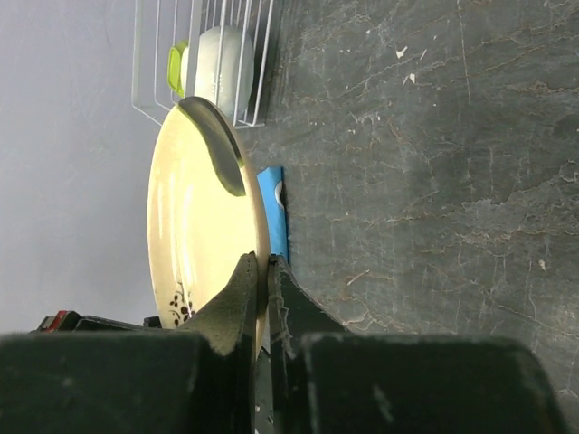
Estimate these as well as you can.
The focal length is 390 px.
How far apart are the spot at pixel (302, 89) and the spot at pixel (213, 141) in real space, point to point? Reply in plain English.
Best guess: 26.9 centimetres.
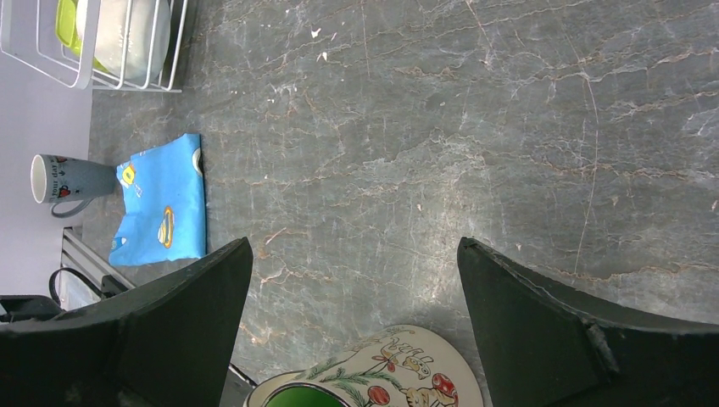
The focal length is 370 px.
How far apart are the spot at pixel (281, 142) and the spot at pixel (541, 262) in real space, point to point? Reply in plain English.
Best guess: 24.4 centimetres.
